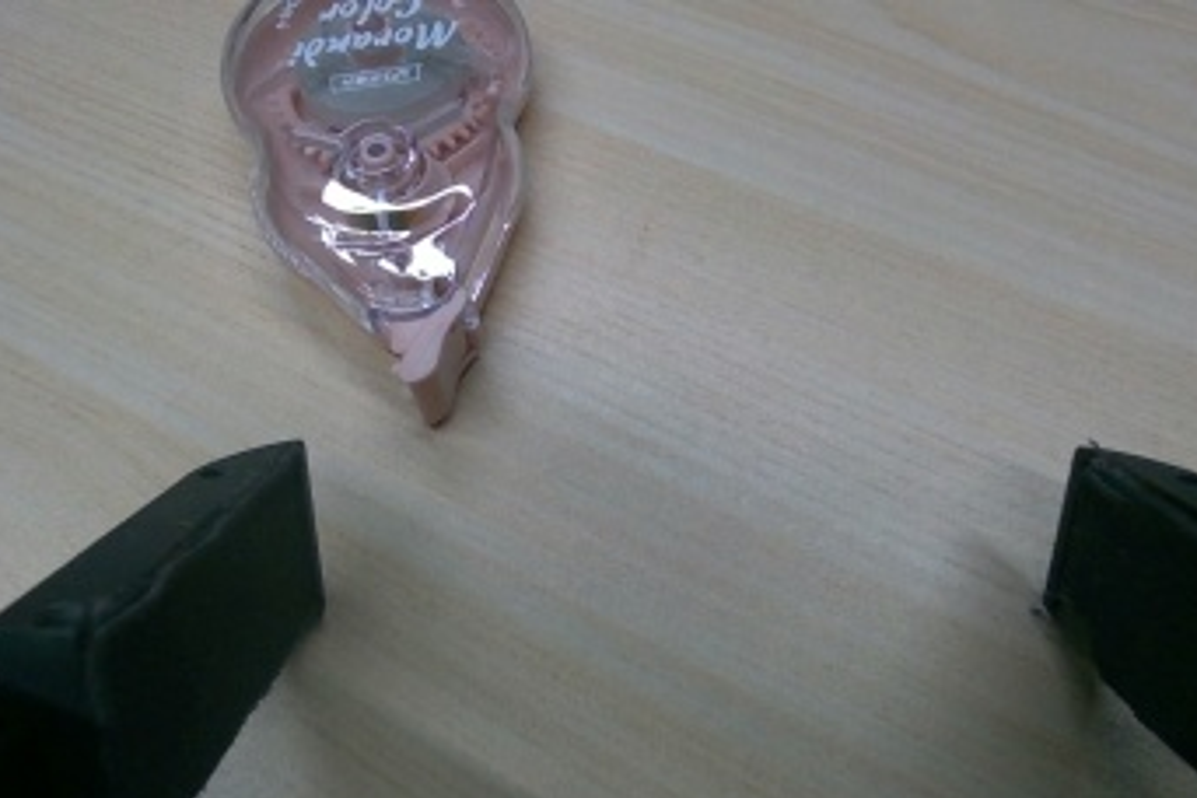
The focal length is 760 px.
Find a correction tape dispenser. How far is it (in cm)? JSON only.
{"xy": [379, 85], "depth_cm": 11.9}
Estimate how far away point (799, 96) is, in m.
0.140
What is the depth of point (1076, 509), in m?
0.079
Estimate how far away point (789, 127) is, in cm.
13.6
